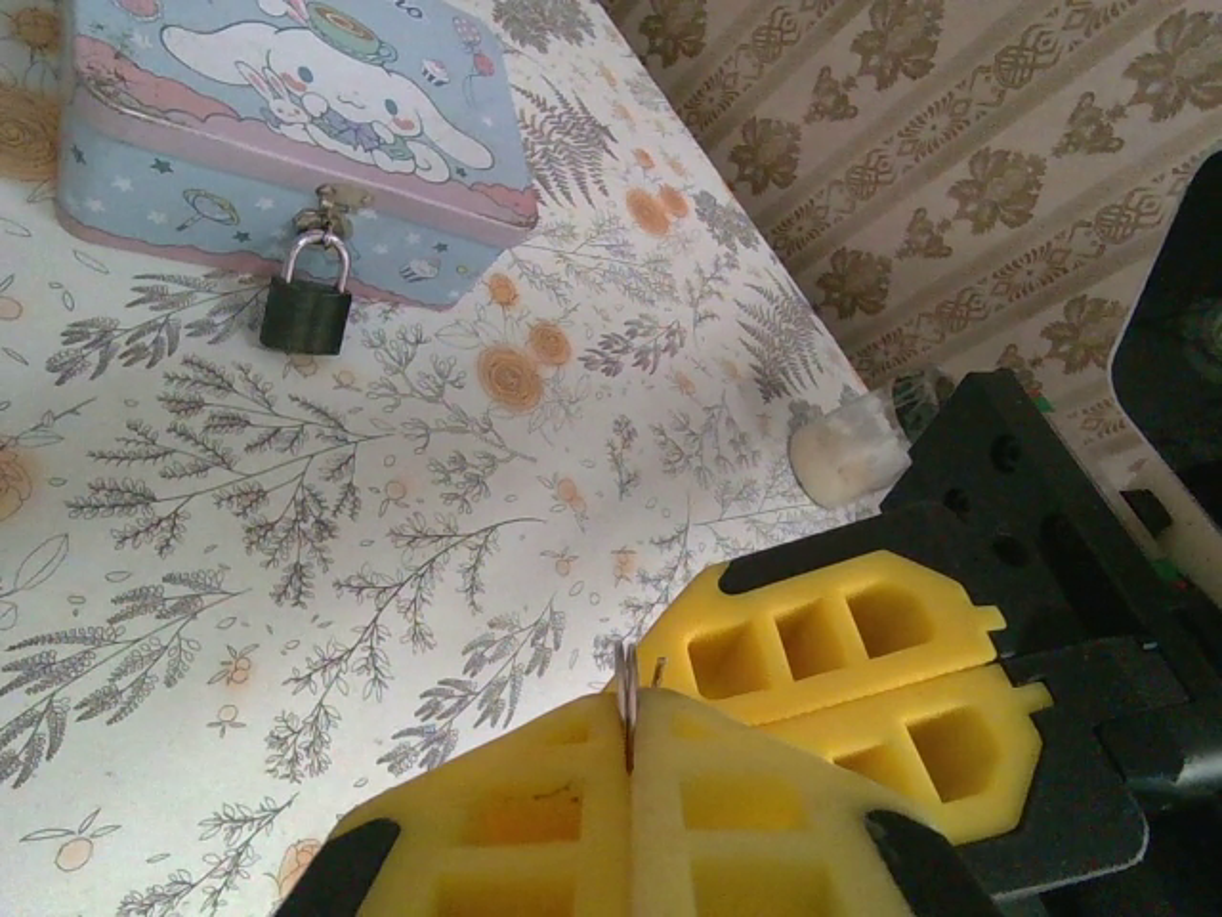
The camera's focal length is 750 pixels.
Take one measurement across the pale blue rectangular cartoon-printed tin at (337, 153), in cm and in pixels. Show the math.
Actual size: about 18.3 cm
Edge pixels: (62, 153), (529, 153)
Size in pixels = 529 - 62 = 467 px
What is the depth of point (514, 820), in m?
0.073
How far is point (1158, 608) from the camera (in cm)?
10.5
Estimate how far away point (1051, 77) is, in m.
0.533
